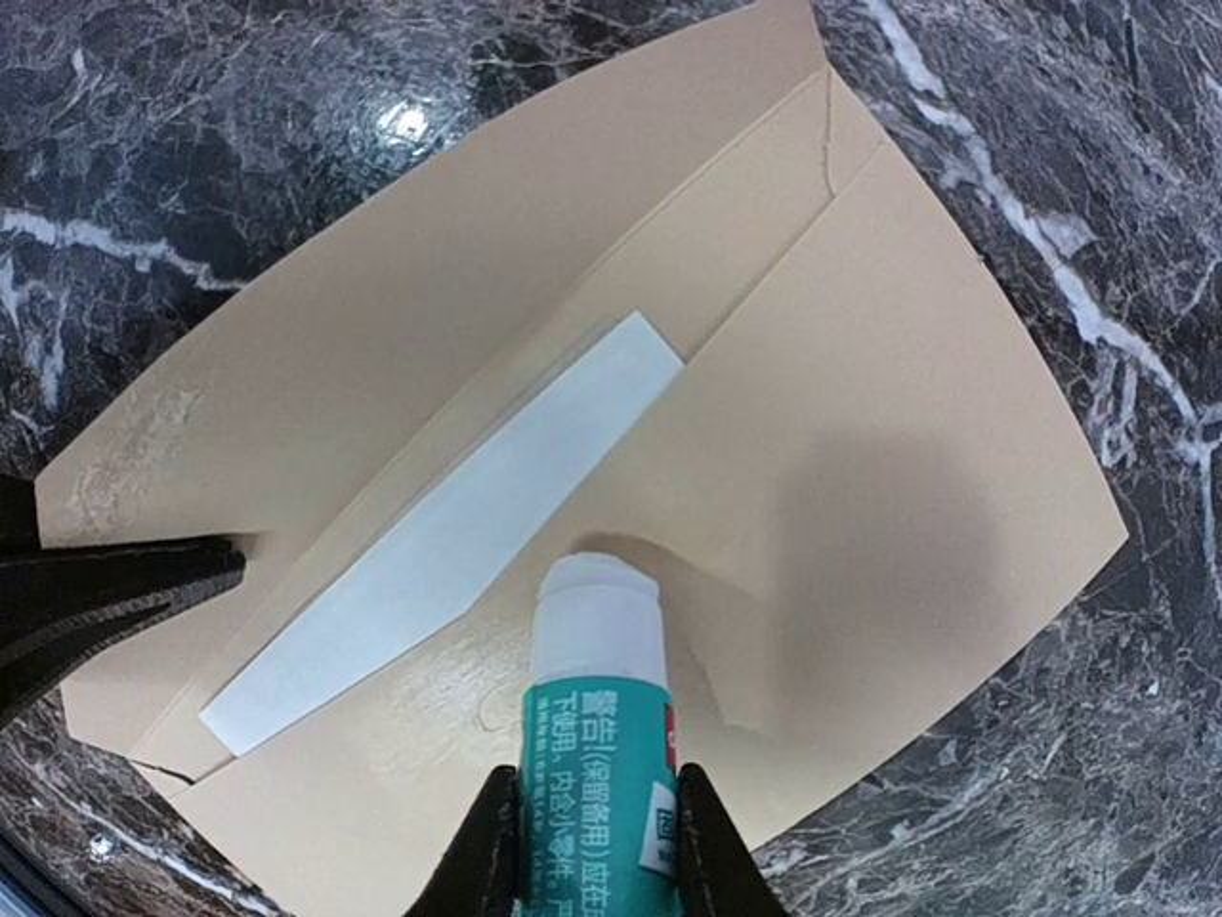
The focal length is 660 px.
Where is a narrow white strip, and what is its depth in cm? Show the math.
Location: (430, 568)
Endpoints: (412, 508), (487, 587)
Size in the image = sqrt((487 - 412)**2 + (587 - 508)**2) = 109 px
Physical size ~ 1.9 cm
Distance from the camera = focal length * physical size / size in the image = 660 * 1.9 / 109 = 11.5 cm
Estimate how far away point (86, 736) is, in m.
0.122
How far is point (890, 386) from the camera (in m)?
0.103
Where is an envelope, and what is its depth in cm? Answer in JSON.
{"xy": [863, 497], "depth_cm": 10.7}
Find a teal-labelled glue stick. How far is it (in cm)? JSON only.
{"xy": [600, 826], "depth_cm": 7.4}
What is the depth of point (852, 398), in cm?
10.4
